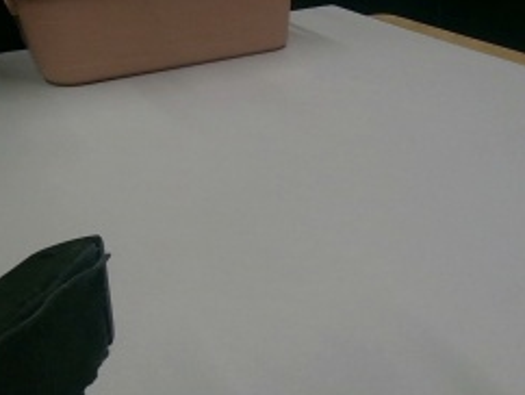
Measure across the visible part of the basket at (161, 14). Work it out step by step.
Actual size ≈ 24.2 cm
Opposite edges: (18, 22), (287, 22)
Size in the image = 287 - 18 = 269 px
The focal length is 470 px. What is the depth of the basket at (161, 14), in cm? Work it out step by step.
Distance = focal length * actual size / size in the image = 470 * 24.2 / 269 = 42.3 cm
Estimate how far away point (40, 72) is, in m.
0.414
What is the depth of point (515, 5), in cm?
139.8
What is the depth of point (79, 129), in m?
0.342
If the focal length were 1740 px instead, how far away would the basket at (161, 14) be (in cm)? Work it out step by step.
Distance = focal length * actual size / size in the image = 1740 * 24.2 / 269 = 156.5 cm
